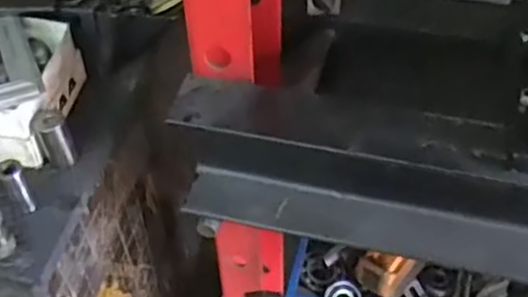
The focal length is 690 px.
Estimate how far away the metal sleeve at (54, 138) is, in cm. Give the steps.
Edge pixels: (42, 110), (65, 167)
True size ≈ 5.9 cm
Size in the image = sqrt((65 - 42)^2 + (167 - 110)^2) = 61 px
Distance = focal length * true size / size in the image = 690 * 5.9 / 61 = 66.7 cm
